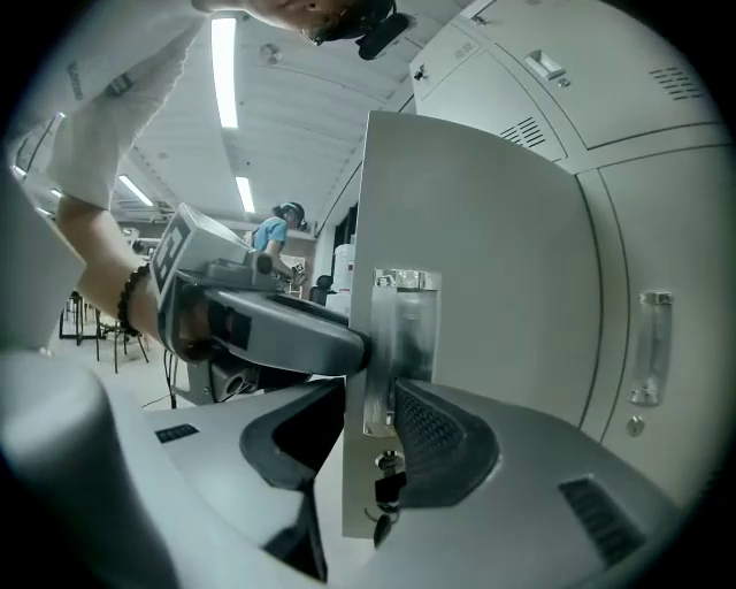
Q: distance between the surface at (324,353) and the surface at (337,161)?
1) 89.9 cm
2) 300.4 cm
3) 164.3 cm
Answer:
2
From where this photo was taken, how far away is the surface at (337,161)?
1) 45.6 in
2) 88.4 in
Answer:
2
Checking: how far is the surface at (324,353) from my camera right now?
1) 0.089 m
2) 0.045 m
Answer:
1
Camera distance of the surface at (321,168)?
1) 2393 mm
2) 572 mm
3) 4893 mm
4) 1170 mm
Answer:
1
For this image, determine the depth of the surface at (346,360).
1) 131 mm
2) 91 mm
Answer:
2
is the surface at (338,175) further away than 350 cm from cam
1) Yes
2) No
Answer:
2
